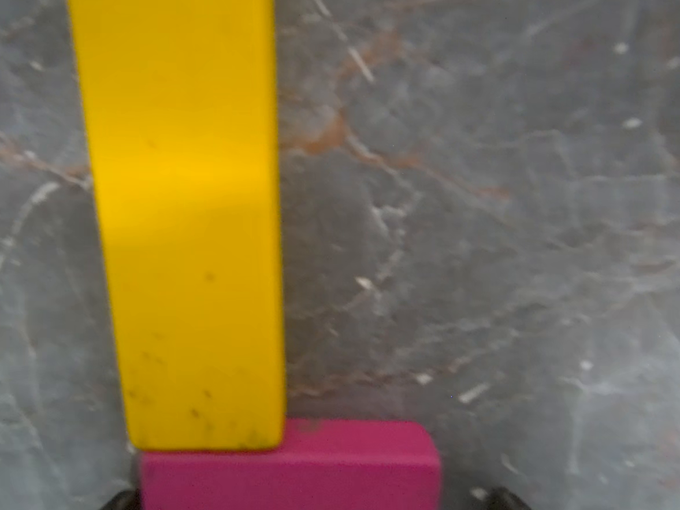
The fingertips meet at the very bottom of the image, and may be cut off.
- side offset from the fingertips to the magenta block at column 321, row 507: Left by 0.2 cm.
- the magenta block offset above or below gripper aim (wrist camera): Up by 1.5 cm.
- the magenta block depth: 7.9 cm.
